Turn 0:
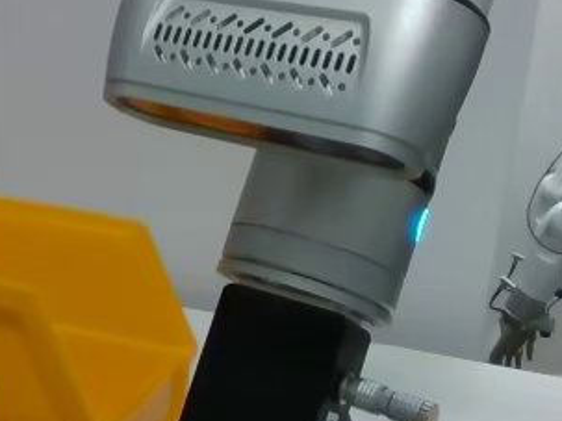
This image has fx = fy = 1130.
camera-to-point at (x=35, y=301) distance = 433 mm.
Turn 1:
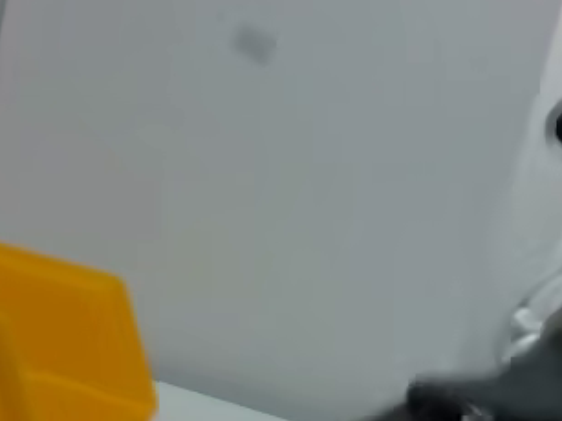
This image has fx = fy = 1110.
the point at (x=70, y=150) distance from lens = 869 mm.
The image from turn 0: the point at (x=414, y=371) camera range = 767 mm.
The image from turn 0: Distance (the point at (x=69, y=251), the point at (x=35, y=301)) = 134 mm.
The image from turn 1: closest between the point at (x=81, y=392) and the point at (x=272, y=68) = The point at (x=81, y=392).
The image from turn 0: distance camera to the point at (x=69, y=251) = 566 mm.
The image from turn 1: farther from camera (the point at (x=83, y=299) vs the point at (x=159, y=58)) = The point at (x=159, y=58).
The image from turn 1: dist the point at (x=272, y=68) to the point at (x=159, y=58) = 86 mm.
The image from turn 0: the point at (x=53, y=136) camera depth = 863 mm.
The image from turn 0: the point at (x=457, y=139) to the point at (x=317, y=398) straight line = 539 mm.
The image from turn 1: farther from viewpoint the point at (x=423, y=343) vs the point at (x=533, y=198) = The point at (x=533, y=198).
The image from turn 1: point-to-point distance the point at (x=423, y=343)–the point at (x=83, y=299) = 362 mm.
